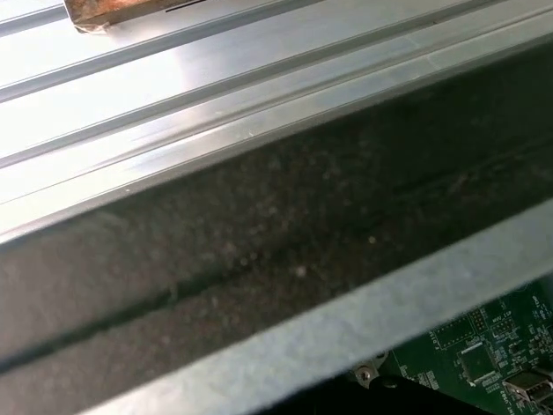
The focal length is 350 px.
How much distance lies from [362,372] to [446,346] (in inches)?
1.86

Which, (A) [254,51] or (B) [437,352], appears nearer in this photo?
(B) [437,352]

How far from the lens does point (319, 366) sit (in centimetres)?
2.6

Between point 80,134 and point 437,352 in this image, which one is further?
point 80,134

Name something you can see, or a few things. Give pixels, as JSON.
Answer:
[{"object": "case walls", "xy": [261, 260]}]

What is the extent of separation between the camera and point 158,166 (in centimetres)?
20.2

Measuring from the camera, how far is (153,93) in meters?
0.208

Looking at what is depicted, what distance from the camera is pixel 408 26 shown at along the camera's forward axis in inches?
8.97

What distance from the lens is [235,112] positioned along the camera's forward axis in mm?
210

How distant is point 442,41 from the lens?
0.227 meters

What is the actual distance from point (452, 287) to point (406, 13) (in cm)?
25.2

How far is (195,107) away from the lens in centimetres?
20.9

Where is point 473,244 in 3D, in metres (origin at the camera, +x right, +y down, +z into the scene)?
(0.016, 0.003, 0.028)

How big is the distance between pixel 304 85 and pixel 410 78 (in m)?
0.069

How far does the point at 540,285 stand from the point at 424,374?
79 millimetres

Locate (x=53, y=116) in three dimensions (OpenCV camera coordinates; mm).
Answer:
(-130, -53, 201)

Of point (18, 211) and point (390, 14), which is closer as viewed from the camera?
point (18, 211)

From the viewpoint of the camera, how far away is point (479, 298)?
0.028 meters
